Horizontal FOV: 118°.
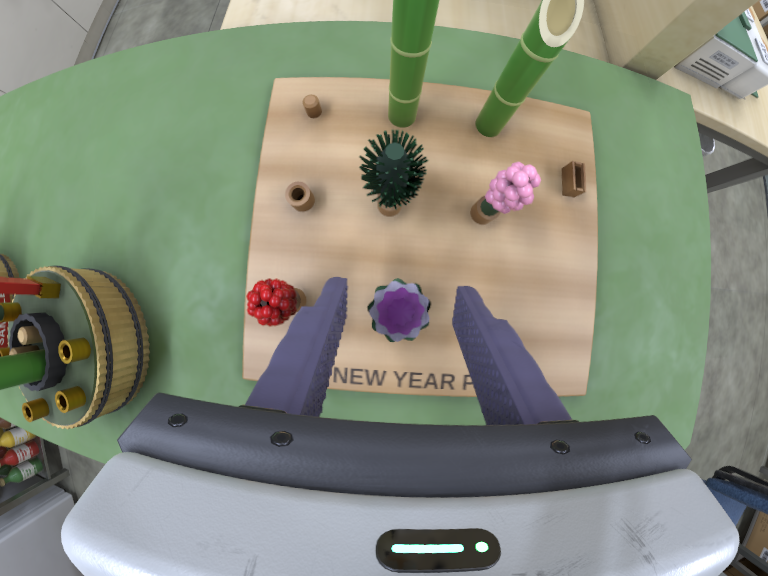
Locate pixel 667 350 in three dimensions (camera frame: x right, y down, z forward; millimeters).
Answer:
(270, 60, 279)

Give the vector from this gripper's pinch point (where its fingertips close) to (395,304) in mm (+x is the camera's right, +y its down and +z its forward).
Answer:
(-3, 2, 3)

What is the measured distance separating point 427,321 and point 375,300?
0.03 meters

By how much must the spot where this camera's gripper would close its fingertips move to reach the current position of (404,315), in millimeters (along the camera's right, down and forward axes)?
(2, 8, 3)

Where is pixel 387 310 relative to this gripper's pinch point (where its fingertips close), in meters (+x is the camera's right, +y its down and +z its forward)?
(-0.008, 0.005, 0.005)

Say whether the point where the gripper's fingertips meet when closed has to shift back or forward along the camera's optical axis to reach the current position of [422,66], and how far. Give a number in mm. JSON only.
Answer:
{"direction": "back", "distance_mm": 19}

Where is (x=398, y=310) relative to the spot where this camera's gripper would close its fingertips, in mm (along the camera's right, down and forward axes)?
(-1, 5, 3)

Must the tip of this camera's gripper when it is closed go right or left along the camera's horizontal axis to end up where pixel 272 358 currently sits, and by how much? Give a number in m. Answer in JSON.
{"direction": "left", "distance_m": 0.046}

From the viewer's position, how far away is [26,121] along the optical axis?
0.907ft

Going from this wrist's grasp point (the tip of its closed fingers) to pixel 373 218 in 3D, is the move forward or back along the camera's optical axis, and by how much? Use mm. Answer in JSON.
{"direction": "forward", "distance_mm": 62}

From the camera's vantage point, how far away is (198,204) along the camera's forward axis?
277 mm

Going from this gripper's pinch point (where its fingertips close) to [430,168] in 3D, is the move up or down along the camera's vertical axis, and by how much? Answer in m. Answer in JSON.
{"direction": "up", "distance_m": 0.098}

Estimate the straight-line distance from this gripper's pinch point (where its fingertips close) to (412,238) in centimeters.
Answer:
7.7

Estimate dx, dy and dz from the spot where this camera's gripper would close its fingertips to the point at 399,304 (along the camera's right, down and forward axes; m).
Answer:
(-0.001, 0.002, 0.003)

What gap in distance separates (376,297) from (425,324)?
0.111 feet

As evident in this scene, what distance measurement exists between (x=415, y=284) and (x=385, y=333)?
34mm

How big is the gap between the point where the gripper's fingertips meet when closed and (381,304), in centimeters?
1.2

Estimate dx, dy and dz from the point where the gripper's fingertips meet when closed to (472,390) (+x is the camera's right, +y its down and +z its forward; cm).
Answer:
(5.7, 7.0, 6.1)

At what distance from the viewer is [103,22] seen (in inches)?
44.41

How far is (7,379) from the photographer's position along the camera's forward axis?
5.85 inches
